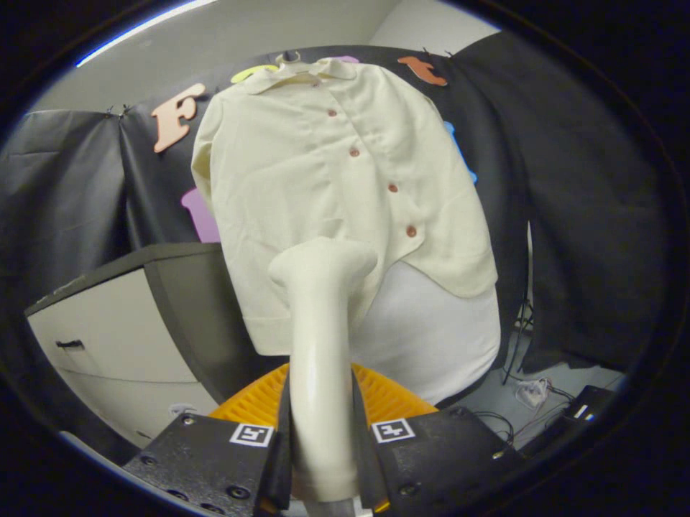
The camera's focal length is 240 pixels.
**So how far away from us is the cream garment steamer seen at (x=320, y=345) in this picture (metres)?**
0.118 m

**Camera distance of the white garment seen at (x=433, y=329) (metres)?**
0.319 m

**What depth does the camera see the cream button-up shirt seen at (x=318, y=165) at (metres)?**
0.317 m

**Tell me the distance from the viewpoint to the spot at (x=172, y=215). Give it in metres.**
0.648 m

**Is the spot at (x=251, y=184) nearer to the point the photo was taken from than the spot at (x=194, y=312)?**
No

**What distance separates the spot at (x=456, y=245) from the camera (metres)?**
0.323 m

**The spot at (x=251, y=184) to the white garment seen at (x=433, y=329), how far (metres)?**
0.361 m

